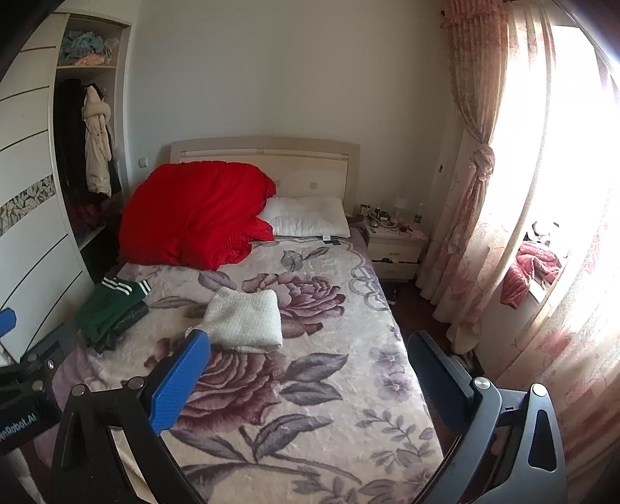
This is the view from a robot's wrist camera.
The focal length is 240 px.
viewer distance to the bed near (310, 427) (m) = 0.64
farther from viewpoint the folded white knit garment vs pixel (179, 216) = pixel (179, 216)
